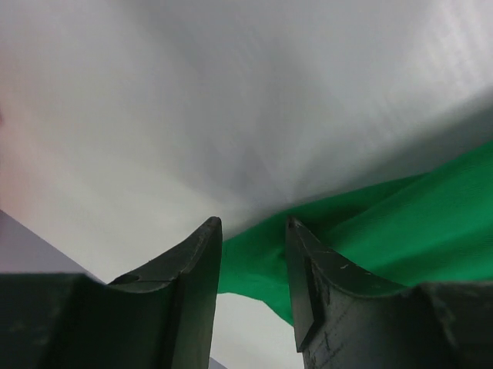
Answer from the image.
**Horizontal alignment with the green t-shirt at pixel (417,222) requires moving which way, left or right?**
Right.

